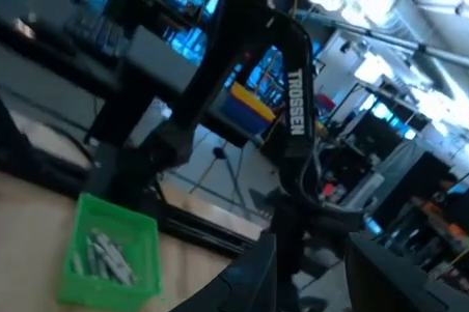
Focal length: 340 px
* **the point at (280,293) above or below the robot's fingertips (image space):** below
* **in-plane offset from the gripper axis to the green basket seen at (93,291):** left 226mm; down 192mm
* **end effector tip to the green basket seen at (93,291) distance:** 371mm
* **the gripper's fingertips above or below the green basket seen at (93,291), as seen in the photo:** above
